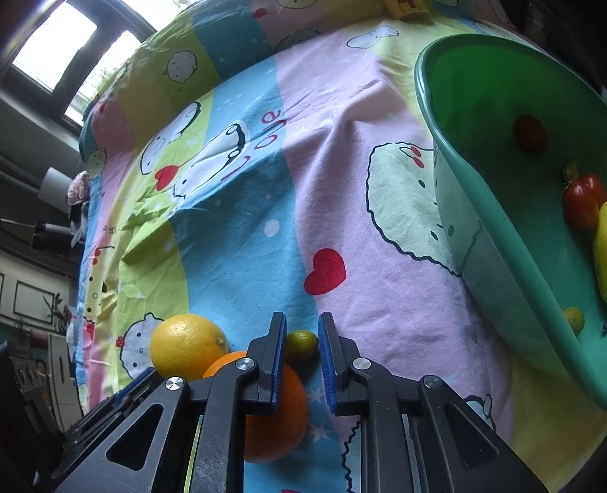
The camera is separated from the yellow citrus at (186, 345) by 11.8cm.
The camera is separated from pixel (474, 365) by 6.8cm.
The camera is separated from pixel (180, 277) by 19.1cm.
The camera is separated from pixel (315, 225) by 13.9cm.
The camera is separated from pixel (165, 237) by 19.0cm.
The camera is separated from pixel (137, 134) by 37.4cm.
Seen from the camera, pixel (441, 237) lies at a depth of 9.6cm.
